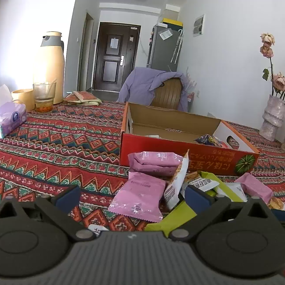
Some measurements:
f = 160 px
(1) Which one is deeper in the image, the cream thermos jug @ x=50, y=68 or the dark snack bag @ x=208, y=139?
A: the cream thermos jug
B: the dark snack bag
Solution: A
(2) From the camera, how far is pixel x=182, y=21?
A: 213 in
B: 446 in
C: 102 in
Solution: C
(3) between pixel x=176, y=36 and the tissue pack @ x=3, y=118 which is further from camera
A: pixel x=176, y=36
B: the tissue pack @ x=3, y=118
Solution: A
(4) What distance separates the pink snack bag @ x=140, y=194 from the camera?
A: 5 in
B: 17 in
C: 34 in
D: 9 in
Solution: D
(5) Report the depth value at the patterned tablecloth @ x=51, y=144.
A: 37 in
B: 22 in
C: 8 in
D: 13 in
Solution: D
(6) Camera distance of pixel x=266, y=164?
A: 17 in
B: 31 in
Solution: A
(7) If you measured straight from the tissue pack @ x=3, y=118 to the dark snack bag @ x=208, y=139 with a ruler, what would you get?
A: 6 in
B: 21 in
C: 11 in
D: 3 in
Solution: B
